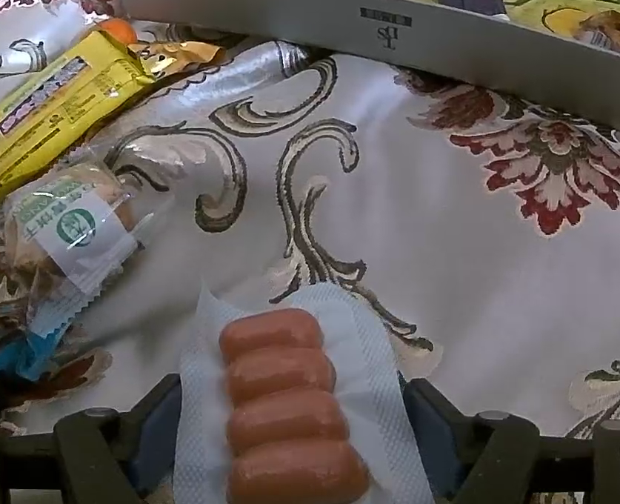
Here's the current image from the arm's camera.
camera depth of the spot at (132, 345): 17.2 cm
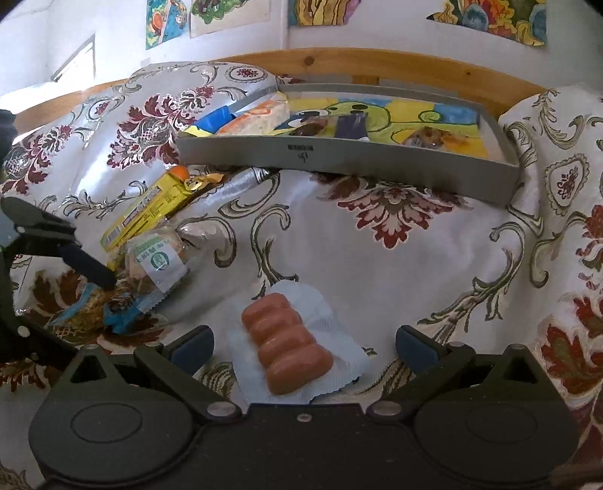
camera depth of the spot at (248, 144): 24.9 cm
